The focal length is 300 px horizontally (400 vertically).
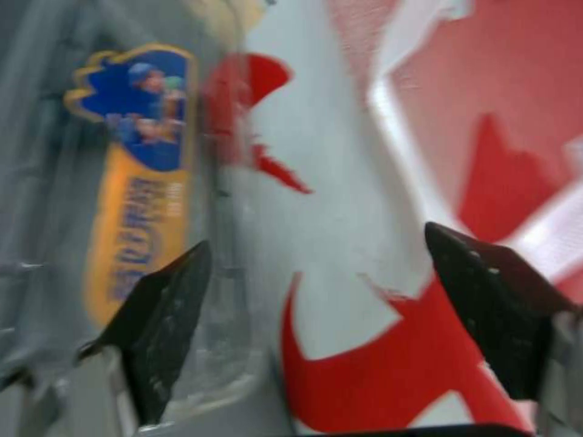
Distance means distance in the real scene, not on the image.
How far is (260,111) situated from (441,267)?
172 mm

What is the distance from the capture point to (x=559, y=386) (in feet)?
0.23

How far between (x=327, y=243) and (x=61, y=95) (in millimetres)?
185

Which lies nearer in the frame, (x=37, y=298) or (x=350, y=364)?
(x=37, y=298)

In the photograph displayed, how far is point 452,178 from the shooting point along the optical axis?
0.17 m

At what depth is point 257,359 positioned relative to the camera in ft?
0.80

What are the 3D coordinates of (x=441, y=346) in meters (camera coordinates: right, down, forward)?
(0.095, 0.059, 0.187)

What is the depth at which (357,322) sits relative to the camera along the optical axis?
0.21 metres

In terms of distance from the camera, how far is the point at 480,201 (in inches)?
6.26

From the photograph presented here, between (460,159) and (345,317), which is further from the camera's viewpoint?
(345,317)

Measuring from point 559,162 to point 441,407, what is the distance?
0.13 metres

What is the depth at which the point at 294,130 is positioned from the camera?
0.735 feet

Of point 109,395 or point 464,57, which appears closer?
point 109,395

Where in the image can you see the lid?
[139,182]

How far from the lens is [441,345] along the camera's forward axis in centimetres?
18.7

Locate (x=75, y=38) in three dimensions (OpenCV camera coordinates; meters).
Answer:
(-0.151, -0.096, 0.205)

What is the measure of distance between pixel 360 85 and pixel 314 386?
0.555ft

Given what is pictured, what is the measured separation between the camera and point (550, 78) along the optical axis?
0.459 ft
